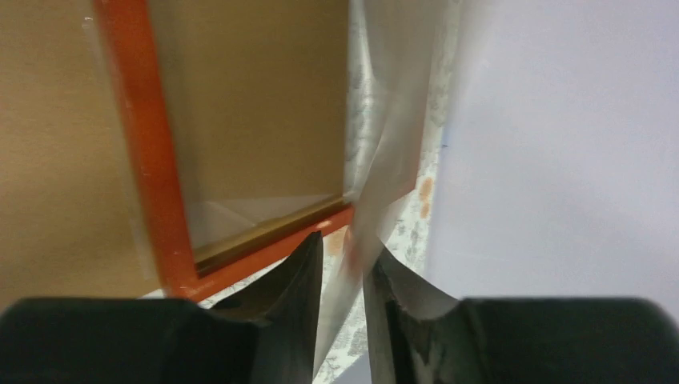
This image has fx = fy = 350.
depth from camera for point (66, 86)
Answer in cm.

About 19.0 cm.

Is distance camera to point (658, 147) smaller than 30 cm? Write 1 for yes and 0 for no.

0

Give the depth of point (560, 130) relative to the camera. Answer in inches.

I'd say 17.1 in.

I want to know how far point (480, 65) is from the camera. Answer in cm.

Its depth is about 48.0 cm.

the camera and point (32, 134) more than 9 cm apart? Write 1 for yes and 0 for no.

1

